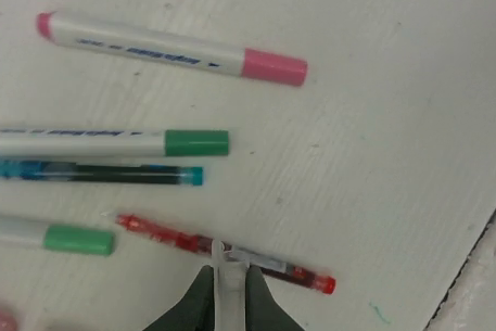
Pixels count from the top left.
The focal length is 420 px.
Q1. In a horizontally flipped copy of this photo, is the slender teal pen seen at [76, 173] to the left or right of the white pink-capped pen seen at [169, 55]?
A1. Right.

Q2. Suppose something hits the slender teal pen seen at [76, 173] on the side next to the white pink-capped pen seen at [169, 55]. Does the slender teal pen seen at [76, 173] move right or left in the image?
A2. Left.

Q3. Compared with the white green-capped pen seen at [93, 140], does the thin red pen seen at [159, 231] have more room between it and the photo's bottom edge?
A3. No.

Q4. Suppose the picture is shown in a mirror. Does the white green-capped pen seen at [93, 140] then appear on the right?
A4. Yes.

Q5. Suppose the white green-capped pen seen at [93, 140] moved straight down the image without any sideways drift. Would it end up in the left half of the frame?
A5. Yes.

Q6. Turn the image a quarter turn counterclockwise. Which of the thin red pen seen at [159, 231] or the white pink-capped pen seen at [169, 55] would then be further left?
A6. The white pink-capped pen.

